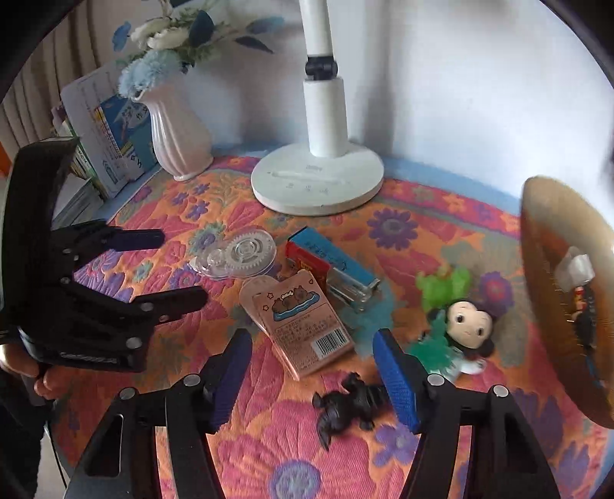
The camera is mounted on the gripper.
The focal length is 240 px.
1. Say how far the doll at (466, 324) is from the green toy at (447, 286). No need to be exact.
Approximately 4 cm.
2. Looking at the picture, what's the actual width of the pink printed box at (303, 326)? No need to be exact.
Approximately 4 cm.
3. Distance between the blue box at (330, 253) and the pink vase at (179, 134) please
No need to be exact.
Approximately 26 cm.
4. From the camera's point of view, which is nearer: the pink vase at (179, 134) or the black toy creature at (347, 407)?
The black toy creature.
